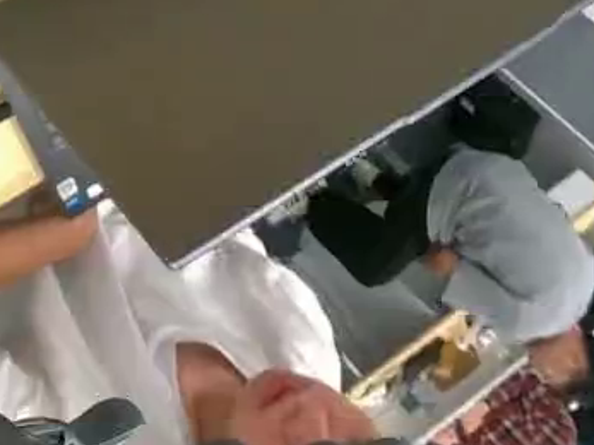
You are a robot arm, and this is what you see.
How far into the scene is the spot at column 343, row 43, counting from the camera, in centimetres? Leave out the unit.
39.4
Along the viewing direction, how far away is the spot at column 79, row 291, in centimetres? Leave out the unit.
66.8
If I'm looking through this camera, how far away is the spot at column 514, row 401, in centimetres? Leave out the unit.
322.4
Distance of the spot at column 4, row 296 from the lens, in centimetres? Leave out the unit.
64.2
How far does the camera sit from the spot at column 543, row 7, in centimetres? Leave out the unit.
39.3
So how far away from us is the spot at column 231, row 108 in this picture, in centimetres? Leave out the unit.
37.2
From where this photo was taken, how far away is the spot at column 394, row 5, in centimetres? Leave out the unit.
40.8
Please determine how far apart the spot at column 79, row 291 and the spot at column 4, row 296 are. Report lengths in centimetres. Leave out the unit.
6.7
